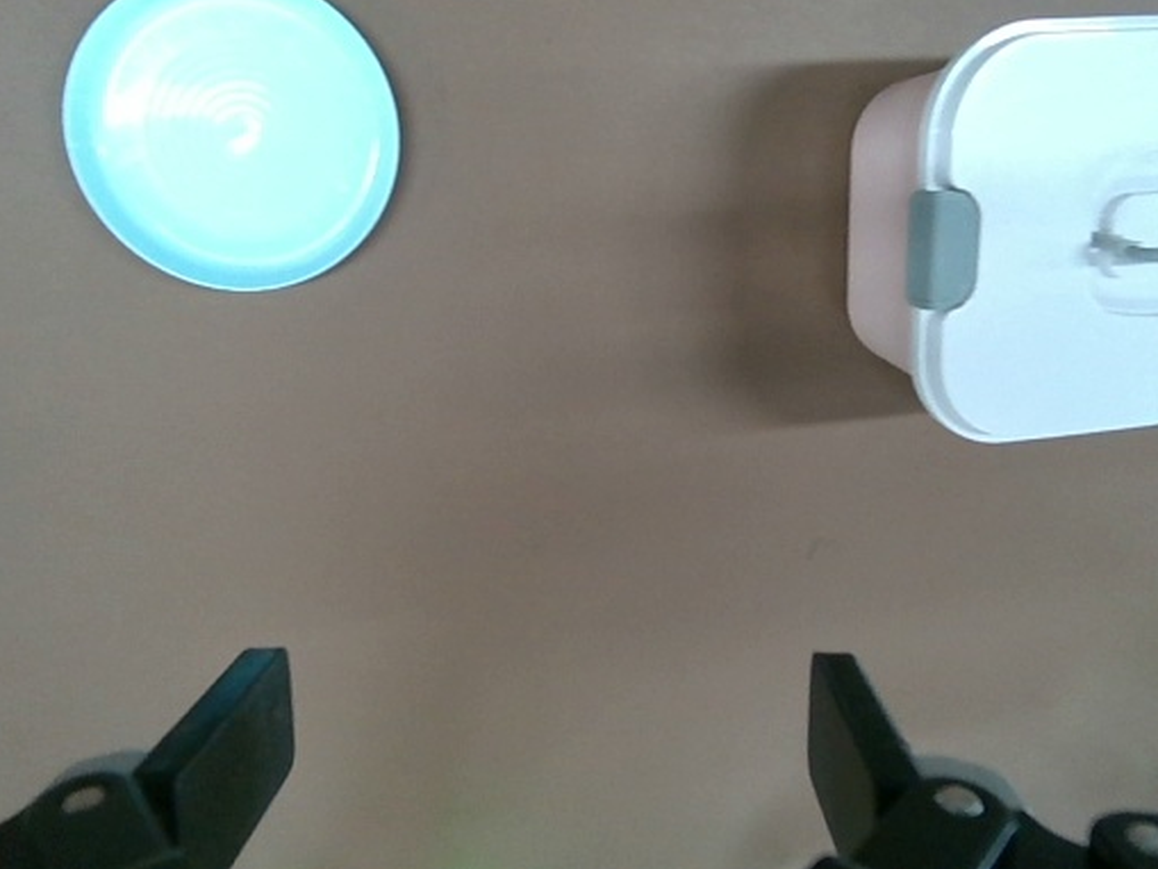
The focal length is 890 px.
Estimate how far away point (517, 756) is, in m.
0.679
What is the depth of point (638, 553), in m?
0.660
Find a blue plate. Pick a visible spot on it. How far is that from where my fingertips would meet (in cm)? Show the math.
Where the fingertips would meet: at (550, 700), depth ≈ 16.4 cm
Blue plate: at (230, 126), depth ≈ 52.6 cm
Forward = object depth − fingertip depth = 52.6 − 16.4 = 36.2 cm
Right of the fingertips ≈ -21.4 cm
Down from the fingertips ≈ -20.7 cm
Total distance = √(forward² + right² + down²) = √(36.2² + (-21.4)² + (-20.7)²) = 46.9 cm
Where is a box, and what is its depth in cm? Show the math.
Location: (1088, 221)
Opposite edges: (1114, 19), (1119, 429)
Size in pixels = √((1119 − 1114)² + (429 − 19)²) = 410 px
True size ≈ 23.8 cm
Depth = focal length × true size ÷ size in pixels = 890 × 23.8 ÷ 410 = 51.7 cm
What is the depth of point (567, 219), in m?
0.589
